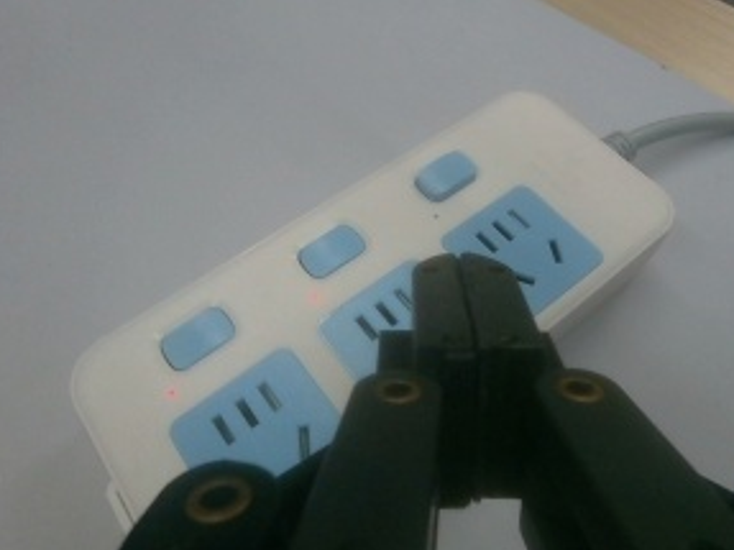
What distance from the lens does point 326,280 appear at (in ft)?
0.504

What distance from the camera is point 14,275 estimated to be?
19.4 cm

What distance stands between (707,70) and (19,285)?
0.315m

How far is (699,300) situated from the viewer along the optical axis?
0.178 metres

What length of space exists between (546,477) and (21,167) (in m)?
0.221

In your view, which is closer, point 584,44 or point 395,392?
point 395,392

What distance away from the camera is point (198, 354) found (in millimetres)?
144

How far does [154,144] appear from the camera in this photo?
220 millimetres

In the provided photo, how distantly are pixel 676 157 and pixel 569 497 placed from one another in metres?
0.190

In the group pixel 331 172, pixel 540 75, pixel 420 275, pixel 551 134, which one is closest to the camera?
pixel 420 275

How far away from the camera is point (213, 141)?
0.722 feet

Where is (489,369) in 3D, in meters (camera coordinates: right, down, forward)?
(0.018, 0.014, 0.080)

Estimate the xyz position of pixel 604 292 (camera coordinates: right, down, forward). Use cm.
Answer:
(7.2, 0.5, 16.3)

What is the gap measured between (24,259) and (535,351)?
18.3 centimetres

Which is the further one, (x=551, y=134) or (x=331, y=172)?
(x=331, y=172)

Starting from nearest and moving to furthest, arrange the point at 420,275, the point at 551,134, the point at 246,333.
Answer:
1. the point at 420,275
2. the point at 246,333
3. the point at 551,134

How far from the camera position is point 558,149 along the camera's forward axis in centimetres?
17.4

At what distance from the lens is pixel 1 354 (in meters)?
0.180

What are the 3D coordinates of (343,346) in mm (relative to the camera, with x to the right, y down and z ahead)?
(-6, 18, 144)

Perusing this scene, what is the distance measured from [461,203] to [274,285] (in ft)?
0.195

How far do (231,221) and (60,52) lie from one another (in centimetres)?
12.3

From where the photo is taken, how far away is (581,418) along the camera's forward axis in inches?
2.57

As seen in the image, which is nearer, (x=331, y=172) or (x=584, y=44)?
(x=331, y=172)
